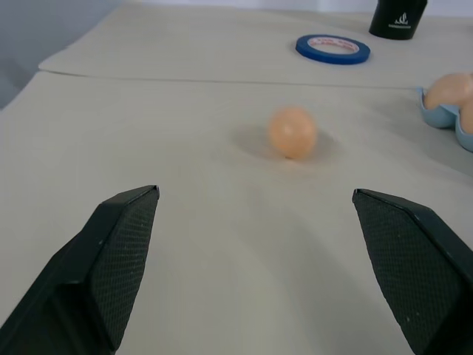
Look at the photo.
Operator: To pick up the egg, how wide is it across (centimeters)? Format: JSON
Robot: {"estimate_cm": 3.7}
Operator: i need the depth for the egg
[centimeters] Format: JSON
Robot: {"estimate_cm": 21.6}
